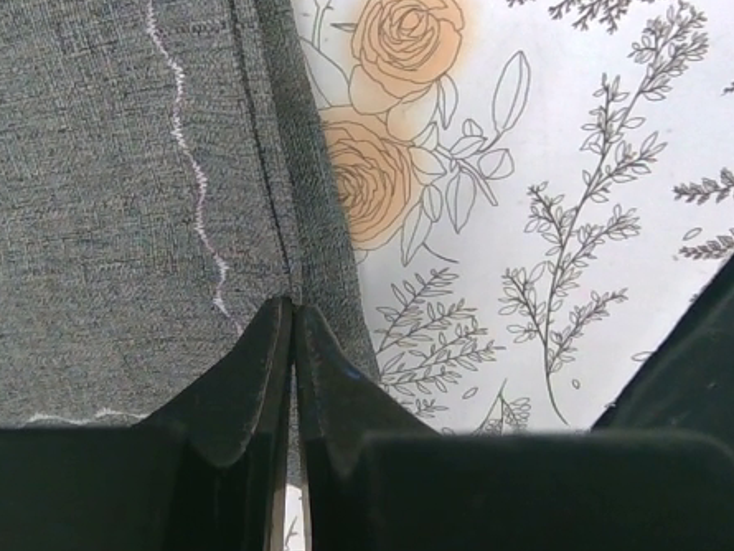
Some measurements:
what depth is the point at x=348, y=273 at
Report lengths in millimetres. 181 millimeters
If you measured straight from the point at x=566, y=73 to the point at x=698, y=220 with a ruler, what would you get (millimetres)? 61 millimeters
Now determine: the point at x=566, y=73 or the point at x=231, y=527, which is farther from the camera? the point at x=566, y=73
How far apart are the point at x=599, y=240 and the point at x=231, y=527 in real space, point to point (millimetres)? 160 millimeters
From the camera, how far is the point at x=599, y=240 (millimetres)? 189 millimeters
